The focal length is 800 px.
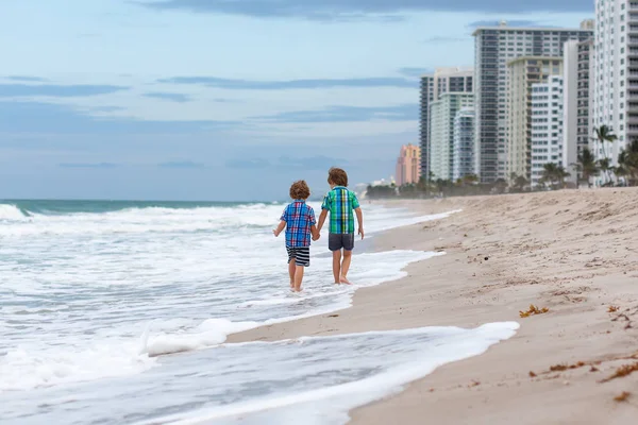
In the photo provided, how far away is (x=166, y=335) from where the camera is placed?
6586 millimetres

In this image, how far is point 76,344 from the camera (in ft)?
21.9

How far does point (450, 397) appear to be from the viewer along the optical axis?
350cm

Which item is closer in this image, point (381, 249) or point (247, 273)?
point (247, 273)

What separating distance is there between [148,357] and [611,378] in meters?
3.53

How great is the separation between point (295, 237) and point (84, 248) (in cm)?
1255

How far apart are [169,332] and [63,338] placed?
3.07ft

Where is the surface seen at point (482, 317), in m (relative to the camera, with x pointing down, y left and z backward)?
(0.79, -1.22, -5.97)

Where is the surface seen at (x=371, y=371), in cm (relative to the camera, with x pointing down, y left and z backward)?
(88, -29, -442)

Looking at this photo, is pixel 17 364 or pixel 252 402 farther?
pixel 17 364

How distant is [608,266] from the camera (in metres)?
7.98

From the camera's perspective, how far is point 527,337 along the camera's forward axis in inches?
188

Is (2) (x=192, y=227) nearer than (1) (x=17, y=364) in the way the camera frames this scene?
No

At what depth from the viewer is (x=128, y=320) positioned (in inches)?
320

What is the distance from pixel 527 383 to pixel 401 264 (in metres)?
8.92

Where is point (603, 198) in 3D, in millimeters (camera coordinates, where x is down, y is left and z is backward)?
(-365, -7225, -20219)

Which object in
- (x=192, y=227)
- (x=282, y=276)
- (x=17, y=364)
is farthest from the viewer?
(x=192, y=227)

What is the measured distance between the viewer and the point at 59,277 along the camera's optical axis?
42.2 ft

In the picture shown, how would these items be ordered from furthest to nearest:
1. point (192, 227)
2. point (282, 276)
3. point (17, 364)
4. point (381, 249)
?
1. point (192, 227)
2. point (381, 249)
3. point (282, 276)
4. point (17, 364)

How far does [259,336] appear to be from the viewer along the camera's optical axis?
6.62 m

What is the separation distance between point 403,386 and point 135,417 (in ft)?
4.44

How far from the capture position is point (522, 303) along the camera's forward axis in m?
6.32

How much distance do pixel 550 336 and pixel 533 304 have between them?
1454mm
